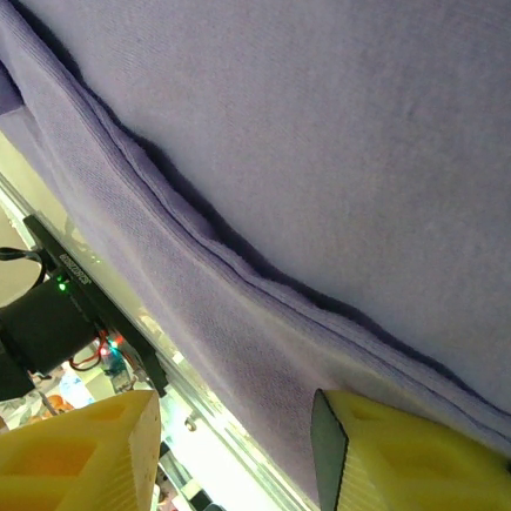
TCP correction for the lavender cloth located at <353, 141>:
0.013 m to the right and 0.059 m up.
